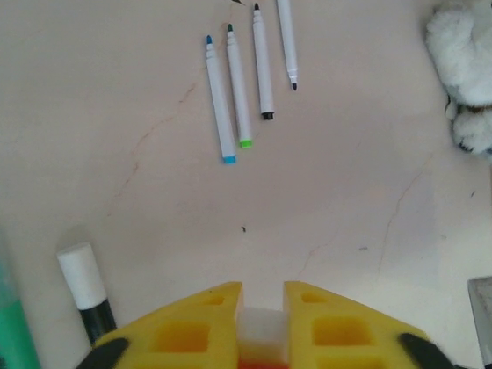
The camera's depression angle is 55°.
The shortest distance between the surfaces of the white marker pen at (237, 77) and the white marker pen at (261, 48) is 14 mm.
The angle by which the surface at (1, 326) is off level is 5°.
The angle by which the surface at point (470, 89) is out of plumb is 0°.
